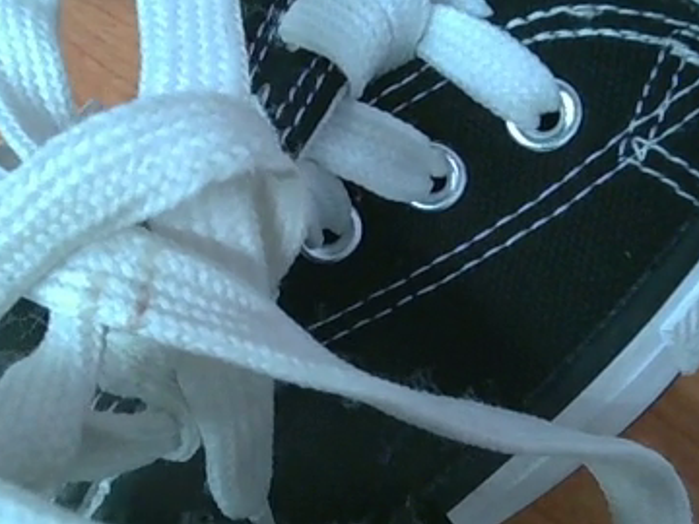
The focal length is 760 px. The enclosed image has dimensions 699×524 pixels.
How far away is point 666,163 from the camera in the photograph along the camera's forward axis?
97 millimetres

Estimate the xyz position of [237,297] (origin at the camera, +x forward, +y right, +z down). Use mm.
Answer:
(70, -10, 3)

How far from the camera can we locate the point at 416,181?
101 mm

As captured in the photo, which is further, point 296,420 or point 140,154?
point 296,420

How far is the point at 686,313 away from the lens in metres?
0.10

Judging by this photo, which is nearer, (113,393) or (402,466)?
(113,393)

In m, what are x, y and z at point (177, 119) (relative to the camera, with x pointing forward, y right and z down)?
(0.067, -0.015, -0.013)

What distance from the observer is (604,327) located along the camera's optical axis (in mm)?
97

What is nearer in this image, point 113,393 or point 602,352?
point 113,393

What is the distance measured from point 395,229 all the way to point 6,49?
5.3cm

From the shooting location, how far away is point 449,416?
84 millimetres

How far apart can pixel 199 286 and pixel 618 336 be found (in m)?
0.06

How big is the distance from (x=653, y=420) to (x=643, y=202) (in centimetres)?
3.7

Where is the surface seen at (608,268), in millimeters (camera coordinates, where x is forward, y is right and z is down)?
(98, 33, 1)

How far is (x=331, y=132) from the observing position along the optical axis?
0.314 ft

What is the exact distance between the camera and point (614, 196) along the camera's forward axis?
98 millimetres

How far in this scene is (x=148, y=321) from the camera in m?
0.07

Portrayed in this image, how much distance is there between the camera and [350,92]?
0.316 feet

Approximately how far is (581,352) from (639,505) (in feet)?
0.06

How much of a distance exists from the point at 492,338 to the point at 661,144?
32mm
